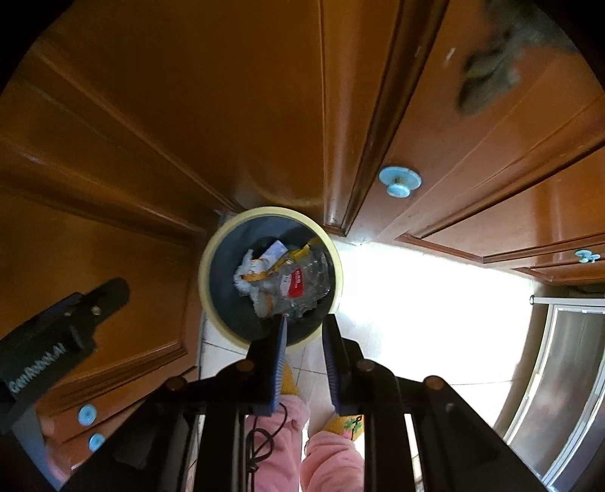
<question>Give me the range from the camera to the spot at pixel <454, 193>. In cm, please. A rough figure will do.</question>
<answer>18</answer>
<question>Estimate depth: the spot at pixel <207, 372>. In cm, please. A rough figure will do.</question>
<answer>58</answer>
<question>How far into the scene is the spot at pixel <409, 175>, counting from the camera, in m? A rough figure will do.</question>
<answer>0.16</answer>
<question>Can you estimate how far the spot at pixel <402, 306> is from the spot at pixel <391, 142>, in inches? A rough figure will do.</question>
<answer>20</answer>
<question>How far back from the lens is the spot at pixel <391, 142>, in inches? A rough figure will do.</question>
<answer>5</answer>
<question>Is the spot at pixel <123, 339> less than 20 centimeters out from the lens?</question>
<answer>no</answer>
